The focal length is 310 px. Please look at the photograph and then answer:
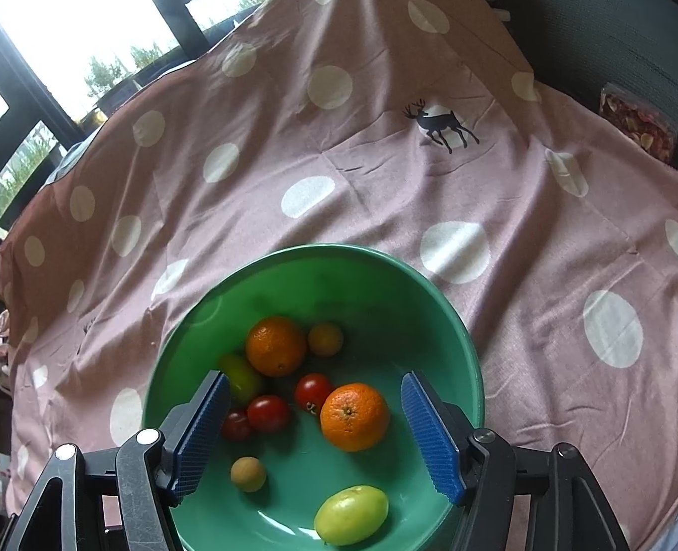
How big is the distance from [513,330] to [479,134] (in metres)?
0.264

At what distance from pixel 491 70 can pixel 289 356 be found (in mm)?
459

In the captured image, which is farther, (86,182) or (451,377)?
(86,182)

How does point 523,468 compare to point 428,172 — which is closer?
point 523,468

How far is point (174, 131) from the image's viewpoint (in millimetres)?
436

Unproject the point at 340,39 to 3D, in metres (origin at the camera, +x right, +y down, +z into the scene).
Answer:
(0.009, -0.351, 0.363)

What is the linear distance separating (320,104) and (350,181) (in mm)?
158

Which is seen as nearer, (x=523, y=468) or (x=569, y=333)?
(x=523, y=468)

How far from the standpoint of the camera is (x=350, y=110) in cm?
39.2

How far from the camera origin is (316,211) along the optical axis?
0.321 m

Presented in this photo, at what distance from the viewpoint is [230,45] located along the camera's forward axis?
1.343 ft

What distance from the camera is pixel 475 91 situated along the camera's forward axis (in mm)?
337

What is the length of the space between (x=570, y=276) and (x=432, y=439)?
22.4 cm

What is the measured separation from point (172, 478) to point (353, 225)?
0.900 ft

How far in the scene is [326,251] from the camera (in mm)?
196

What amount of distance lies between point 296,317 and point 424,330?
106mm

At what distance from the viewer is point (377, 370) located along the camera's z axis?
8.33 inches

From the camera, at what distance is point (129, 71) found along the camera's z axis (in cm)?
80.4

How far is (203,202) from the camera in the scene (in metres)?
0.411

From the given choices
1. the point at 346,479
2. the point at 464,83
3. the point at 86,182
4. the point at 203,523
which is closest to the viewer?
the point at 203,523

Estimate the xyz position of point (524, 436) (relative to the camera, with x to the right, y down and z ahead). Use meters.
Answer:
(0.123, 0.101, 0.154)

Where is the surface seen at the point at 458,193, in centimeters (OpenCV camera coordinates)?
(12.4, -8.5, 29.8)

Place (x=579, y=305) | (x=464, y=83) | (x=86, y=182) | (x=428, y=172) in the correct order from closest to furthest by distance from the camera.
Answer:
(x=579, y=305) → (x=428, y=172) → (x=464, y=83) → (x=86, y=182)
